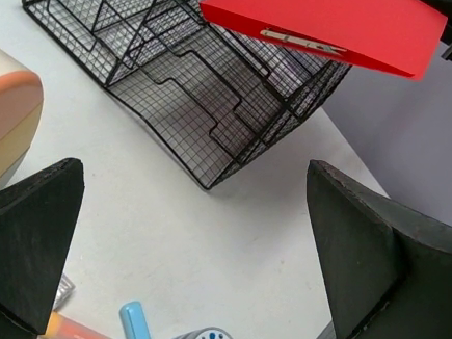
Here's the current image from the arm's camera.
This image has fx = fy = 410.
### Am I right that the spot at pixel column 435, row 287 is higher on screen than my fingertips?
no

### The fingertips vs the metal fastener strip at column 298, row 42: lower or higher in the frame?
lower

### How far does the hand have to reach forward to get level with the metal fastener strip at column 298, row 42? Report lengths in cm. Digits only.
23.6

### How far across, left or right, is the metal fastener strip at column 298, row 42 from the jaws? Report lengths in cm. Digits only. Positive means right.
+9.4

